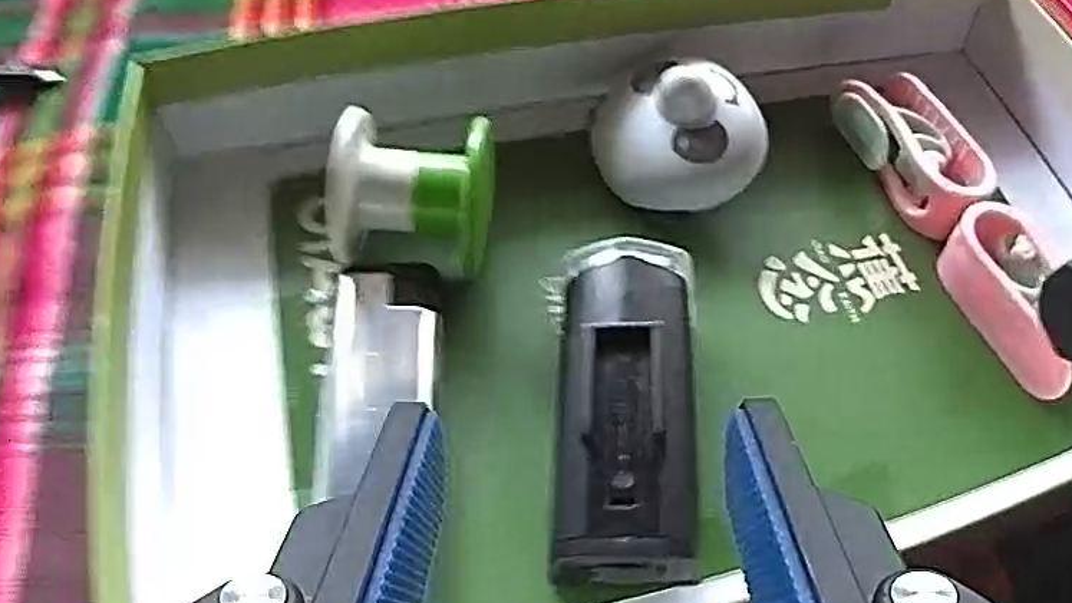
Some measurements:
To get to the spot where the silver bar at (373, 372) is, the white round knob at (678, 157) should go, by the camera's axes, 6 centimetres to the left, 4 centimetres down and 4 centimetres back.
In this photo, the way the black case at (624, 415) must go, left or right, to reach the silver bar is left.
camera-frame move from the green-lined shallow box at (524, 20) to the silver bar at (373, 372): 3 centimetres to the left, 8 centimetres down and 5 centimetres back
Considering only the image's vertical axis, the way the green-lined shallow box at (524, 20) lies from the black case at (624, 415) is up.
